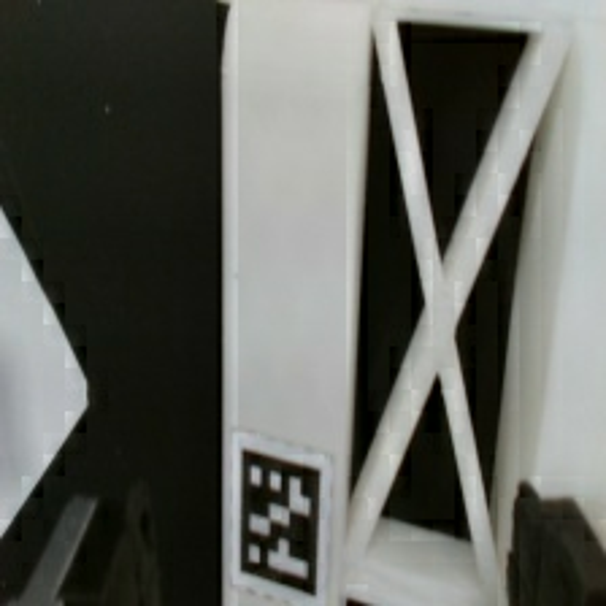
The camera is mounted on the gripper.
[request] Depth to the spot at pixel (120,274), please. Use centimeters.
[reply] 13.9 cm or so.
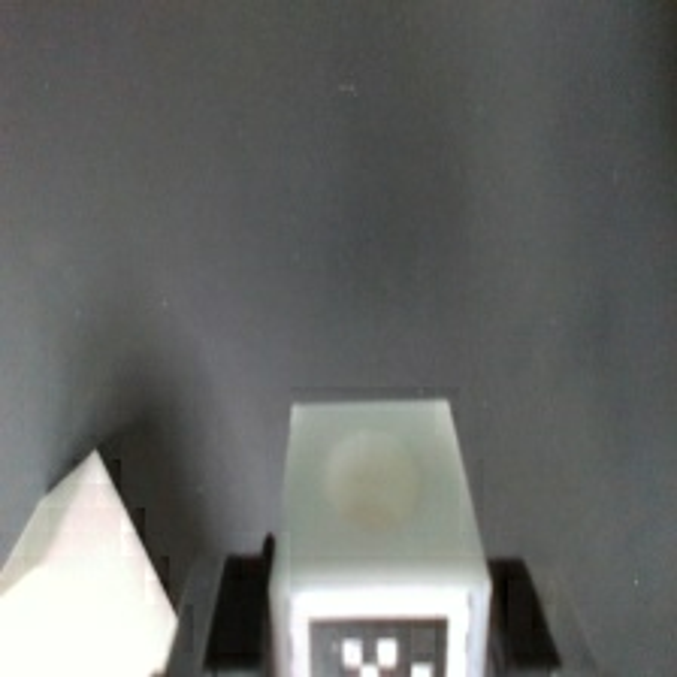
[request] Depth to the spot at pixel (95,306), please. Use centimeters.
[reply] 12.7 cm or so.
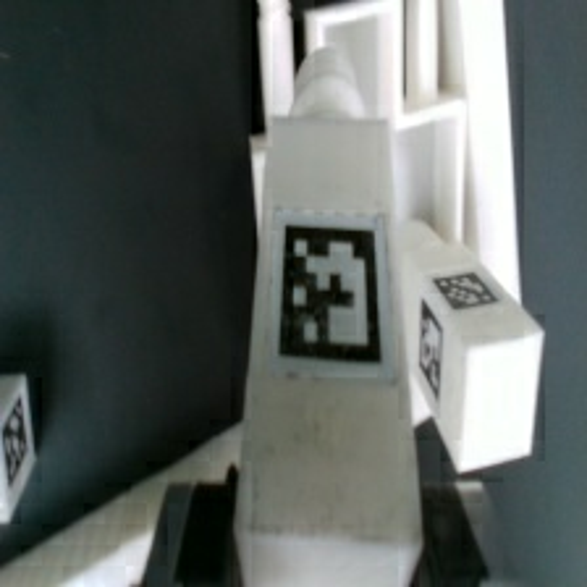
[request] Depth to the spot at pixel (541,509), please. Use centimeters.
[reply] 29.9 cm or so.
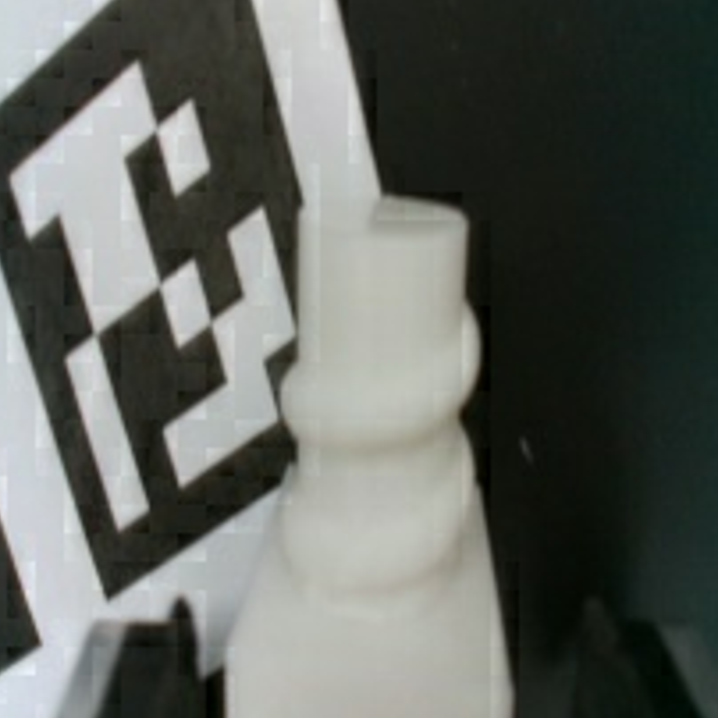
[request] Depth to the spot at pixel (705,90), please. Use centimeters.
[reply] 7.6 cm or so.
